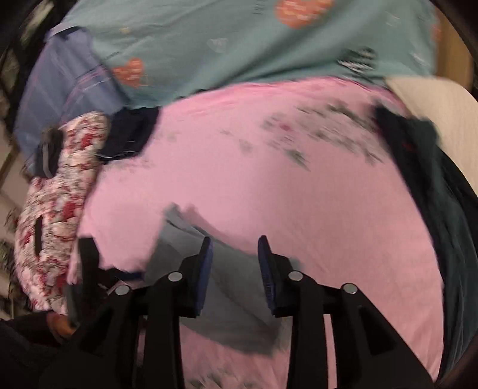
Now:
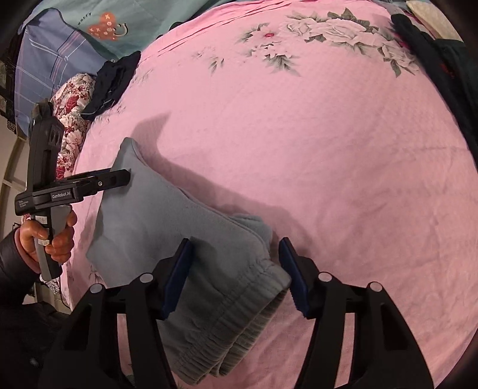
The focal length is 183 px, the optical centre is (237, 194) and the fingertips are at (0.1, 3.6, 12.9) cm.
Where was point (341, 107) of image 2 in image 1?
[334, 192]
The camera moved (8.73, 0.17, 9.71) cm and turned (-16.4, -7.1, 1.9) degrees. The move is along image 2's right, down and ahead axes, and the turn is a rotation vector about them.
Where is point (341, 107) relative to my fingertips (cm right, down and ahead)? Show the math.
In image 1: (334, 192)
Lens distortion: too large to triangulate
Depth ≈ 13.5 cm
Right of the camera ≈ 9.7 cm
Down from the camera ≈ -8.1 cm
Offset = (right, down, depth) - fingertips = (9.7, -8.1, 13.5) - (0.1, 3.6, 12.9) = (9.6, -11.7, 0.6) cm
Between the fingers? no
